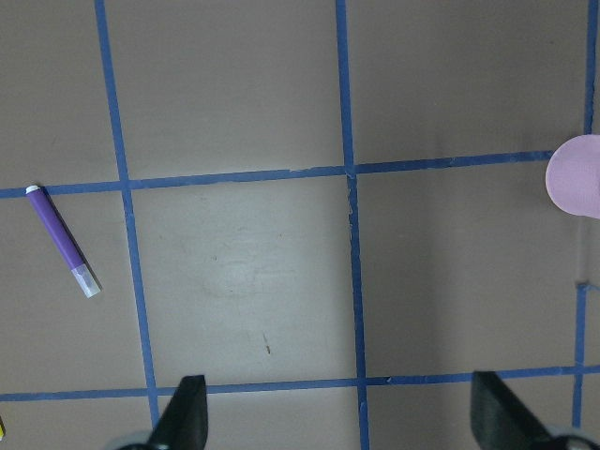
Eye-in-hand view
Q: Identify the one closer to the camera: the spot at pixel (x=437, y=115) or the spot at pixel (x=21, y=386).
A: The spot at pixel (x=437, y=115).
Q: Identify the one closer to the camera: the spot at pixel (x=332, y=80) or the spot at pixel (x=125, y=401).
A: The spot at pixel (x=332, y=80).
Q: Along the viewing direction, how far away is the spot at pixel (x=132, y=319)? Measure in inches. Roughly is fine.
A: 19 inches.
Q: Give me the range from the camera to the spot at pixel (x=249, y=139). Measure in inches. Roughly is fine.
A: 18 inches.
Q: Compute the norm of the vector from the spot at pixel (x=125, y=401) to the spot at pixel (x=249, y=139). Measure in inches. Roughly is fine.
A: 13 inches.
